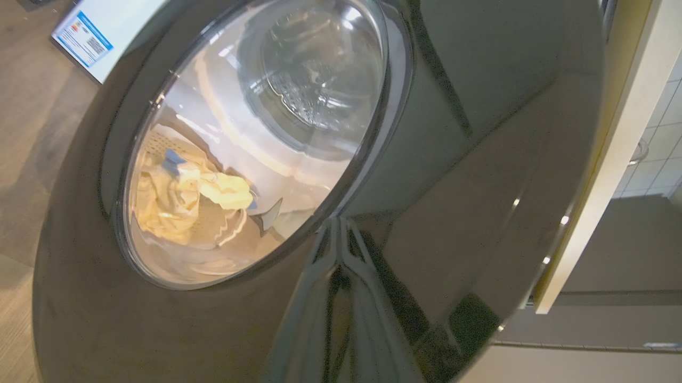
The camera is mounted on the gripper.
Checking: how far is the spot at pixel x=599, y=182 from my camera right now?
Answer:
46.7 cm
